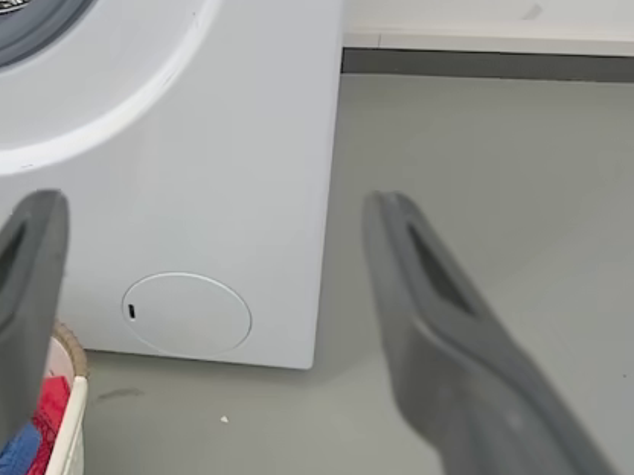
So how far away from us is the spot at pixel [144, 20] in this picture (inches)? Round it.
19 in
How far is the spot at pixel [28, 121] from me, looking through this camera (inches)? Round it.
21 in
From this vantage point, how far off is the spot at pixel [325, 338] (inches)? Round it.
30 in
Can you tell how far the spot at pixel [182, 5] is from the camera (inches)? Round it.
19 in
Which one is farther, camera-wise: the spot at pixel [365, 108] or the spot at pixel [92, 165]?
The spot at pixel [365, 108]
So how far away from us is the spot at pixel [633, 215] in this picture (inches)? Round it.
37 in
